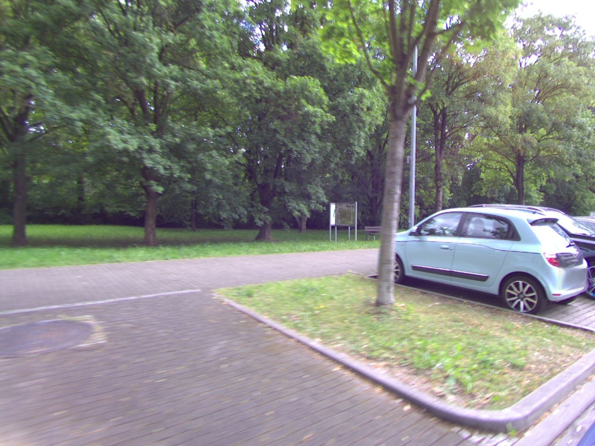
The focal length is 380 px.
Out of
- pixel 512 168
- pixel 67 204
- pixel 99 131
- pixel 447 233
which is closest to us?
pixel 447 233

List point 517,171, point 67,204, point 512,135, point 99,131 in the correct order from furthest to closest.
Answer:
point 67,204, point 517,171, point 512,135, point 99,131

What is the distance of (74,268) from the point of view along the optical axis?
7443 mm

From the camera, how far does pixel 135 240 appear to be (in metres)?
17.0

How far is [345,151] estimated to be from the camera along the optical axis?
15.8 metres

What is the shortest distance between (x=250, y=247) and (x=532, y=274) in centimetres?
843

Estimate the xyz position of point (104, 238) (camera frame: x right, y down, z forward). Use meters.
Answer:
(-8.56, 0.68, 17.39)

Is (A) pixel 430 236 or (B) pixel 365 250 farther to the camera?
(B) pixel 365 250

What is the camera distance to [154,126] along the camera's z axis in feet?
41.5

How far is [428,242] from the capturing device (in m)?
6.84

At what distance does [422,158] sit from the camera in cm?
2656

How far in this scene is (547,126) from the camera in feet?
72.2

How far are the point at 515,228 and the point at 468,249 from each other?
78 centimetres

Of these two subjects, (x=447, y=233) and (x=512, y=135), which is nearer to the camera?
(x=447, y=233)

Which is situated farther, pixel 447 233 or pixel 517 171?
pixel 517 171

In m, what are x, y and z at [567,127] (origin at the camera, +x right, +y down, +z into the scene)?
(15.41, -5.26, 20.95)

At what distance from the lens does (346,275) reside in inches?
298

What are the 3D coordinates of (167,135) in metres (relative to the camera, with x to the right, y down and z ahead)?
(-3.79, -2.45, 11.25)

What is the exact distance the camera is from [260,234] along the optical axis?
17.4 m

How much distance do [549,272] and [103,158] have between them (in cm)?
1253

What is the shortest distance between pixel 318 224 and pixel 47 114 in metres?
28.9

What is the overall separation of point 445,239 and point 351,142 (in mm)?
8078

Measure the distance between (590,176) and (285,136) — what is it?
49.6m
